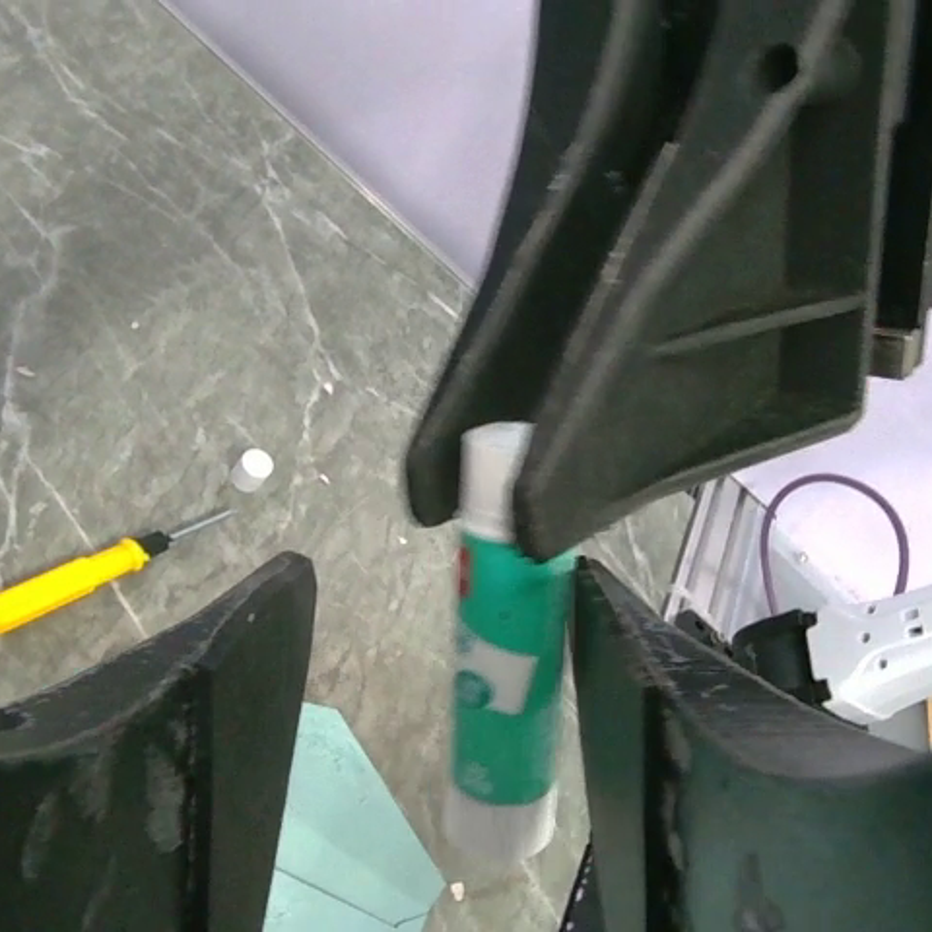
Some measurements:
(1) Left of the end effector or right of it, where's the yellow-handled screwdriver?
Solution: Left.
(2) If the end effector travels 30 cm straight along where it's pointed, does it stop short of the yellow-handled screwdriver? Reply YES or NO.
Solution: NO.
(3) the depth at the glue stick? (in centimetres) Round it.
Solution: Around 13 cm.
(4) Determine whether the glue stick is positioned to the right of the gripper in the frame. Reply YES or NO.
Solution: YES.
